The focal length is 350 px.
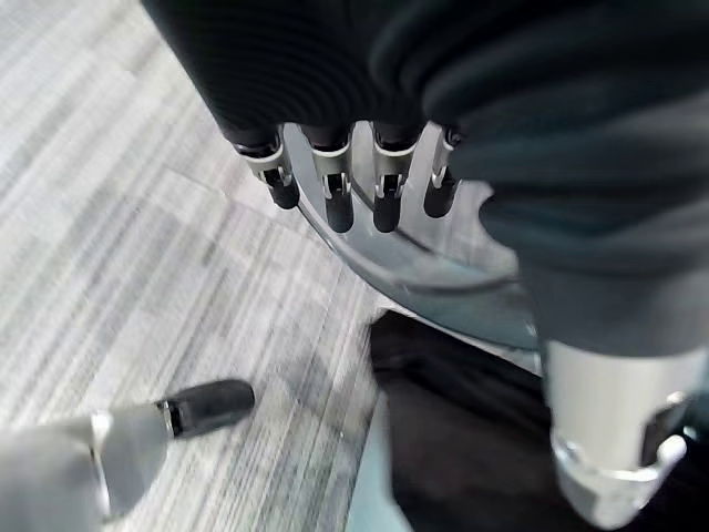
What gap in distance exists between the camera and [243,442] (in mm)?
497

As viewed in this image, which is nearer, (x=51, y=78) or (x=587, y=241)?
(x=587, y=241)

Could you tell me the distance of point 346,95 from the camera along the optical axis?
0.07 metres

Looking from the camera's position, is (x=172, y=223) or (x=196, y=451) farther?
(x=172, y=223)

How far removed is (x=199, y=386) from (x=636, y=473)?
0.50 meters

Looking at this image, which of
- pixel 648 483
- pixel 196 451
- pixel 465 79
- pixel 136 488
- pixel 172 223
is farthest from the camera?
pixel 172 223

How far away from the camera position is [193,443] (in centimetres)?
47.1

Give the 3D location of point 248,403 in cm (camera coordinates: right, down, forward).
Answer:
(-16.5, 17.0, 50.1)

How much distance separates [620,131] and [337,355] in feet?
1.86

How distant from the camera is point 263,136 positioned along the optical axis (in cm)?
9.7

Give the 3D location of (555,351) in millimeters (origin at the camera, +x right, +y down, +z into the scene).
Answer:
(41, 14, 74)

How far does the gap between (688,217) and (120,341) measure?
1.836 feet

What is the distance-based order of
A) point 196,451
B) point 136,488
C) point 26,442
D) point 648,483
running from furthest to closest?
1. point 196,451
2. point 136,488
3. point 26,442
4. point 648,483

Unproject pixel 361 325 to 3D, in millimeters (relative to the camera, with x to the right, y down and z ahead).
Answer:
(-2, 70, 623)

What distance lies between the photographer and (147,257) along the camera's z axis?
49.8 cm

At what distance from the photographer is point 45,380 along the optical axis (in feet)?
1.37

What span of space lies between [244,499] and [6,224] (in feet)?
1.56

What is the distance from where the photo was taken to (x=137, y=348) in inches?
18.44

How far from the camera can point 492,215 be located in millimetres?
69

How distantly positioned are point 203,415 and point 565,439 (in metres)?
0.47

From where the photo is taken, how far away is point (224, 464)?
48.1 centimetres

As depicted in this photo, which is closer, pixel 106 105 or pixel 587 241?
pixel 587 241

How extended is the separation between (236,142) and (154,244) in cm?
48.3
